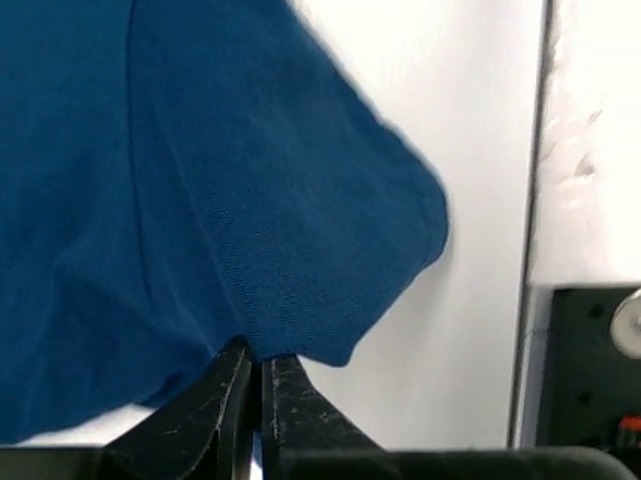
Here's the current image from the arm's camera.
depth reading for pixel column 560, row 124 ... 24 cm.
pixel column 480, row 41 camera depth ... 23 cm.
pixel column 222, row 468 z distance from camera ... 8 cm.
